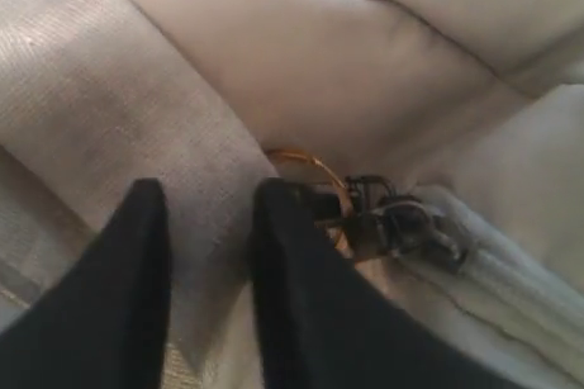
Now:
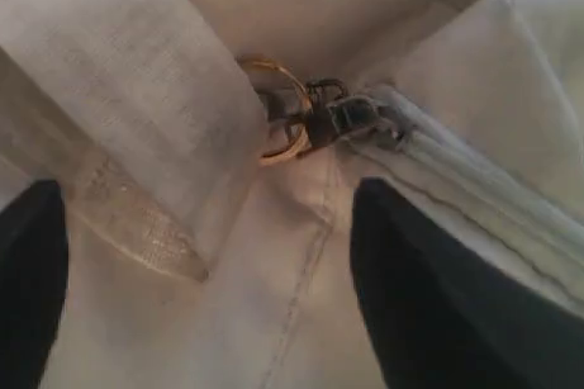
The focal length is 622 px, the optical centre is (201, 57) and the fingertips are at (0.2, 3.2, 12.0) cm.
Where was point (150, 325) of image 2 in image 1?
out of view
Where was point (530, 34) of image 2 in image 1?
out of view
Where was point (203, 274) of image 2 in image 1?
out of view
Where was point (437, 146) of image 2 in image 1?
[508, 271]
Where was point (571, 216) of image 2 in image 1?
out of view
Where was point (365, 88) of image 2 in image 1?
[417, 186]
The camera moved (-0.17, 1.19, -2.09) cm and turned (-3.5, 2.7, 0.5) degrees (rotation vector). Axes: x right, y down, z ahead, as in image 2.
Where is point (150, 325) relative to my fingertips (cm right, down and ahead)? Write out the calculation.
In image 1: out of view, so can't triangulate
Depth ~ 13.6 cm
Right of the camera = (x - centre x) * depth / focal length = (150 - 201) * 13.6 / 622 = -1.1 cm
Down from the camera = (y - centre y) * depth / focal length = (325 - 57) * 13.6 / 622 = 5.9 cm
Offset = (right, down, depth) - fingertips = (-1.1, 5.9, 13.6) - (0.2, 3.2, 12.0) = (-1.3, 2.7, 1.6) cm
If I closed now, would that point be between the fingertips? no
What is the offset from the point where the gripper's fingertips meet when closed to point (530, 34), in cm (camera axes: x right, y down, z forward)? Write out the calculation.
In image 1: out of view, so can't triangulate
Depth ~ 14.4 cm
Right of the camera = (x - centre x) * depth / focal length = (530 - 201) * 14.4 / 622 = 7.6 cm
Down from the camera = (y - centre y) * depth / focal length = (34 - 57) * 14.4 / 622 = -0.5 cm
Offset = (right, down, depth) - fingertips = (7.6, -0.5, 14.4) - (0.2, 3.2, 12.0) = (7.4, -3.7, 2.4) cm
If I closed now, would that point be between the fingertips? no
